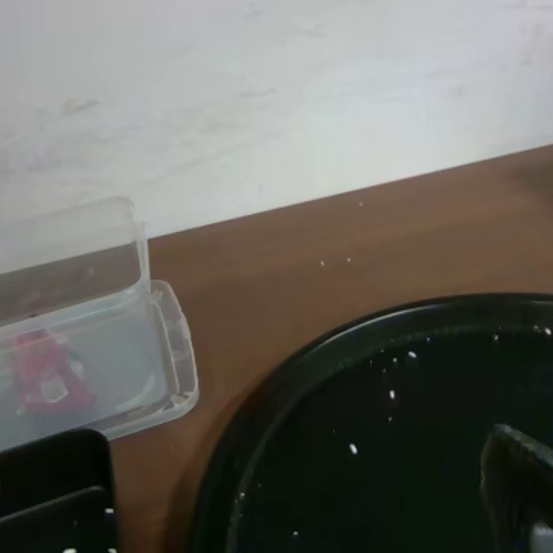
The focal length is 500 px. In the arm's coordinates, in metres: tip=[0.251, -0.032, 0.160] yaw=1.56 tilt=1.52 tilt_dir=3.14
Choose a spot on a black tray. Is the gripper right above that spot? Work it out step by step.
Black tray: at (344, 467)
Going straight down, the gripper lands: below the picture
Gap right in the picture ≈ 0.033 m
Gap up in the picture ≈ 0.130 m
Picture right, in the arm's axes = (cos(yaw), sin(yaw)) = (cos(1.56), sin(1.56)) = (0.011, 1.000)
Picture up, in the arm's axes = (-sin(yaw), cos(yaw)) = (-1.000, 0.011)
Move = gap right · picture right + gap up · picture up = 0.033 · (0.011, 1.000) + 0.130 · (-1.000, 0.011) = (-0.130, 0.034) m
Target = tip + move = (0.251, -0.032) + (-0.130, 0.034) = (0.121, 0.002) m
Distance to move = √((-0.130)² + 0.034²) = 0.134 m
Lined up (within 0.02 m)? 0.134 ≥ 0.02, so no
